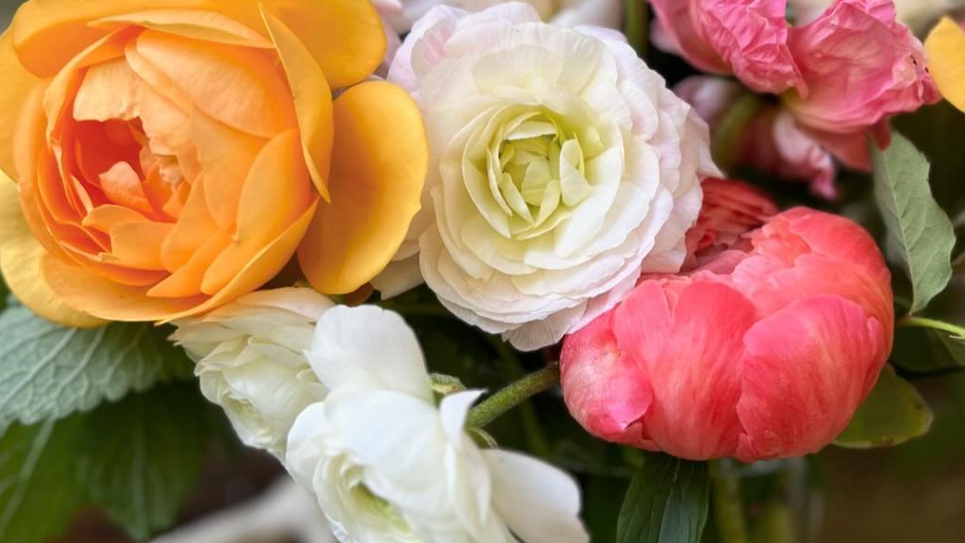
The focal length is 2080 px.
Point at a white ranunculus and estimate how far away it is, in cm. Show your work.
Location: (543, 170)
Endpoints: (502, 4), (576, 326)
Size in pixels = sqrt((576 - 502)**2 + (326 - 4)**2) = 330 px
Physical size ~ 6.7 cm
Distance = focal length * physical size / size in pixels = 2080 * 6.7 / 330 = 42.2 cm
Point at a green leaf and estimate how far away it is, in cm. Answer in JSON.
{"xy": [6, 459], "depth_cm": 49.9}
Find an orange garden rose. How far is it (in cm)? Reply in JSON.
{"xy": [197, 131], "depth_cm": 40.7}
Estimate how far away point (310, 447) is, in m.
0.398
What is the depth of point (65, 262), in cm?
42.2
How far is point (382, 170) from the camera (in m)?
0.419
